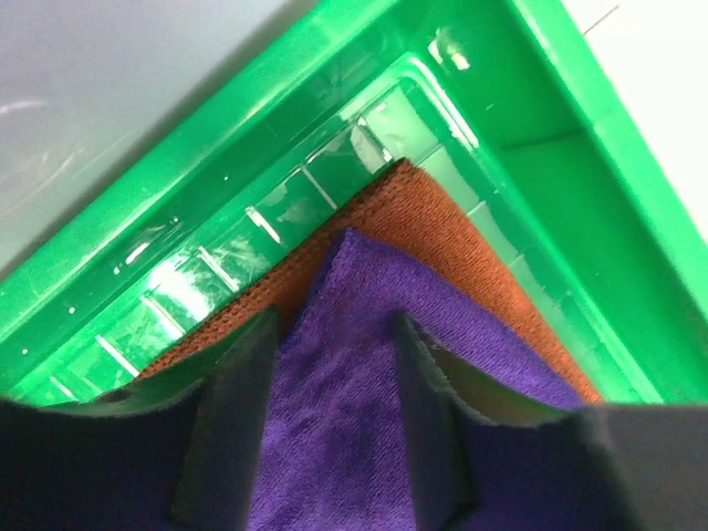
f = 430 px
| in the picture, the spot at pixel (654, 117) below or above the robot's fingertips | above |
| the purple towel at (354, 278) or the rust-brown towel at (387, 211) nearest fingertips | the purple towel |
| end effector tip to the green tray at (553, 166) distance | 8.5 cm |
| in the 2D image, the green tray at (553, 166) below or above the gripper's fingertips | above |
